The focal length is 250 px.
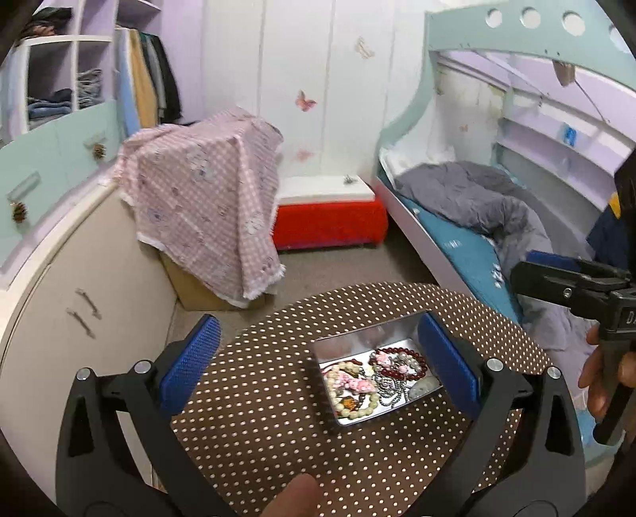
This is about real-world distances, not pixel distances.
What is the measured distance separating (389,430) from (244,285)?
0.781m

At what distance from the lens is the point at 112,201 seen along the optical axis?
579mm

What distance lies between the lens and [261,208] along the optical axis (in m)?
0.814

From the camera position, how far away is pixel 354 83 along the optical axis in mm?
1239

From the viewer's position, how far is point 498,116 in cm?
141.5

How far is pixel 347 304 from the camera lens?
34.9cm

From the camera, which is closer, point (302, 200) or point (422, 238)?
point (422, 238)

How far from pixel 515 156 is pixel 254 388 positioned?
2260 mm

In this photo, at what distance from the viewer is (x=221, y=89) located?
111.7cm

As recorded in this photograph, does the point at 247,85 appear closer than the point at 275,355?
No

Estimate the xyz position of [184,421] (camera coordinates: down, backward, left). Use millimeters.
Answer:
(197, -192, 152)

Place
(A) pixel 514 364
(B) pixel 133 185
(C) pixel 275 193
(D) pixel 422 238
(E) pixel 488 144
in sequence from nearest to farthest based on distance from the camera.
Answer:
(A) pixel 514 364
(B) pixel 133 185
(D) pixel 422 238
(C) pixel 275 193
(E) pixel 488 144

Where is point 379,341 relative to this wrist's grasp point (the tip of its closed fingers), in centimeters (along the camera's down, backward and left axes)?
(8.0, -14.2, -7.2)

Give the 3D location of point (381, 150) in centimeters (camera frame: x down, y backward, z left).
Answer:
(-62.3, -148.9, -40.7)

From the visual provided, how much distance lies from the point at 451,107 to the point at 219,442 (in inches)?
78.84

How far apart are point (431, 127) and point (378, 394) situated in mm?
1751

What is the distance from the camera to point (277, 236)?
138.3cm

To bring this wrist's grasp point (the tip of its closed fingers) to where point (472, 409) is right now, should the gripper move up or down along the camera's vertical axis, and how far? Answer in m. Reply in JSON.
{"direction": "down", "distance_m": 0.018}

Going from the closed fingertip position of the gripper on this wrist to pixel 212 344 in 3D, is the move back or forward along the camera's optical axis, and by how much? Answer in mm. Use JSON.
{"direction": "back", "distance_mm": 31}

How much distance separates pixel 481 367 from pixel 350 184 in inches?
58.08

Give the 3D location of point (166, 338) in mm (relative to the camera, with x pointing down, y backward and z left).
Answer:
(420, -903, 695)

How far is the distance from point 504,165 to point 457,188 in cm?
100.4

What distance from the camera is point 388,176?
4.633 feet

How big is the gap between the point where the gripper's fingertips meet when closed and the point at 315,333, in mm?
195

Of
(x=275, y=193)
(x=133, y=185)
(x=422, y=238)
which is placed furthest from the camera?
(x=275, y=193)

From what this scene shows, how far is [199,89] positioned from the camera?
1.041 m

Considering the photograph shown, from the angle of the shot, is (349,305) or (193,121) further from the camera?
(193,121)
